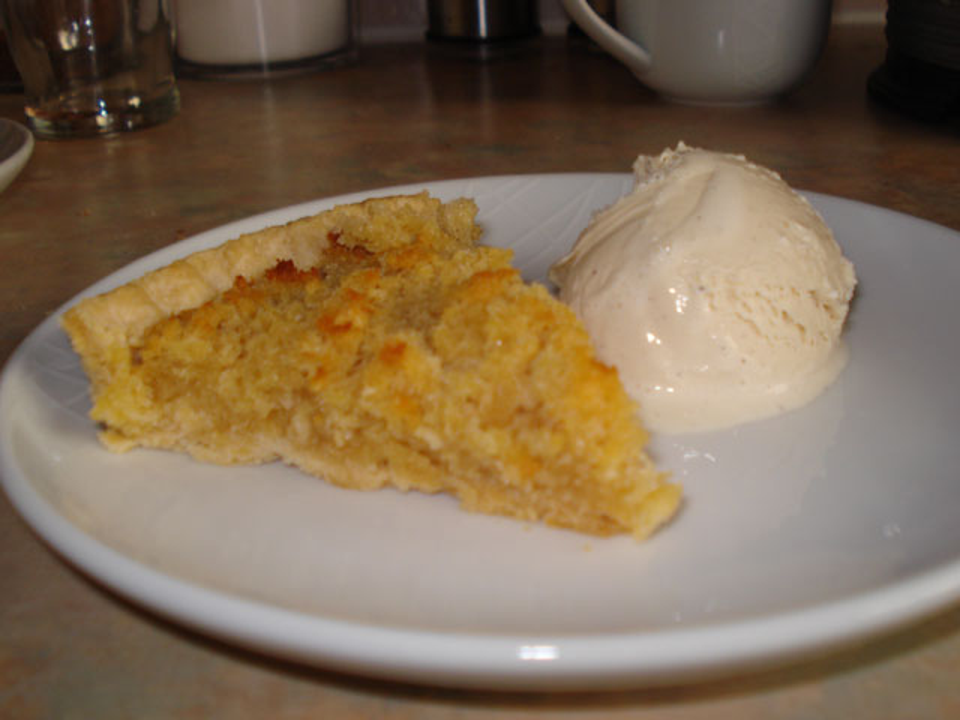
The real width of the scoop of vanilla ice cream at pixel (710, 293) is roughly 0.055 m.
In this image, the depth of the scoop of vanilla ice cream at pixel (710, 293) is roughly 0.282 m.
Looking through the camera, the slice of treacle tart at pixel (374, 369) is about 0.255 m away.
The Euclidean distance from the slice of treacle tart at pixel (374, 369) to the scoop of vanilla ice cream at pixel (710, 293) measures 0.070 m.
